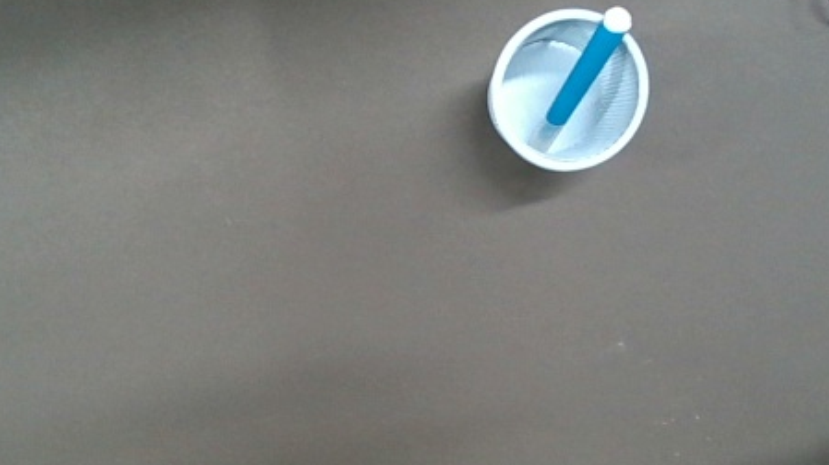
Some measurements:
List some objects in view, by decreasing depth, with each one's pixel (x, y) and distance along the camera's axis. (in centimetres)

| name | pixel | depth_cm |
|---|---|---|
| white cup | [530, 71] | 48.6 |
| blue marker | [615, 23] | 38.2 |

